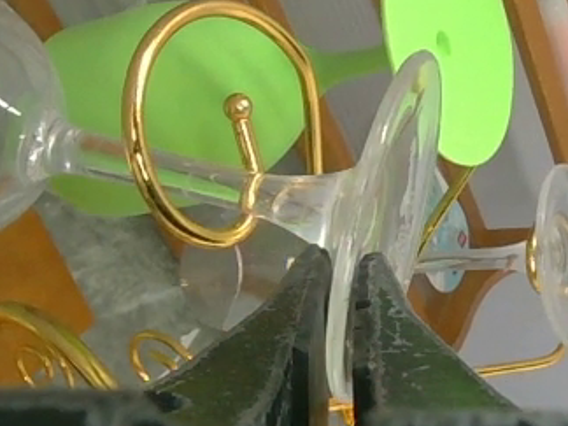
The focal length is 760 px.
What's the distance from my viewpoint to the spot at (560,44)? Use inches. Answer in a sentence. From the lens, the spot at (560,44) is about 16.6 in away.
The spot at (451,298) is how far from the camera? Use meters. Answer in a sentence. The depth of the spot at (451,298) is 0.597 m.
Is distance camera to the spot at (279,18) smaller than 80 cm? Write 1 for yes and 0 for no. 1
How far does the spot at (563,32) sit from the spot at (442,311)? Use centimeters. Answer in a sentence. The direct distance between the spot at (442,311) and the spot at (563,32) works out to 25.1 cm.
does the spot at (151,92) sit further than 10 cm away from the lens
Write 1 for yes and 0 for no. 1
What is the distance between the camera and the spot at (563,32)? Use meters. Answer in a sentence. From the viewpoint of this photo, the spot at (563,32) is 0.423 m away.
